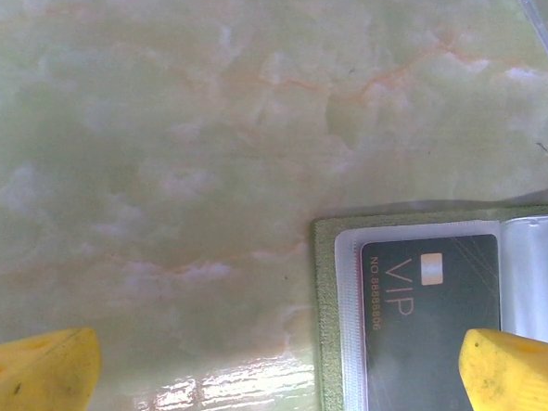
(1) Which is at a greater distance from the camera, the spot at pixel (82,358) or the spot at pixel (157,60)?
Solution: spot at pixel (157,60)
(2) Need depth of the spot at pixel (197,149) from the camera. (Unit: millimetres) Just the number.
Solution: 125
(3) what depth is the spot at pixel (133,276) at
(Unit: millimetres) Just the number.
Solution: 120
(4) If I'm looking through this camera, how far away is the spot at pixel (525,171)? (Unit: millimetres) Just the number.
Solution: 153
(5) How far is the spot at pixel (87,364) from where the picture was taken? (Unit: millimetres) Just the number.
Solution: 89
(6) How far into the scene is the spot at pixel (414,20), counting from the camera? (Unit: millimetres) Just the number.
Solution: 143
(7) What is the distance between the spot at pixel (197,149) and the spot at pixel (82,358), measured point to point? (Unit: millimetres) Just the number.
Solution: 71
